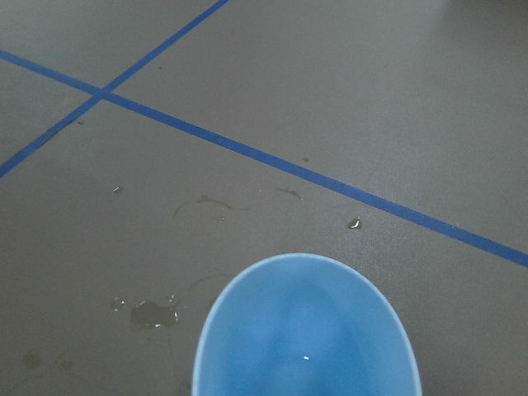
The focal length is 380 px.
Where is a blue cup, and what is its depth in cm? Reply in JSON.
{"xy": [299, 326], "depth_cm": 17.3}
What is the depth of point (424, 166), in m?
0.293
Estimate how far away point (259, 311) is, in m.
0.164
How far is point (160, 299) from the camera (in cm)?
22.2
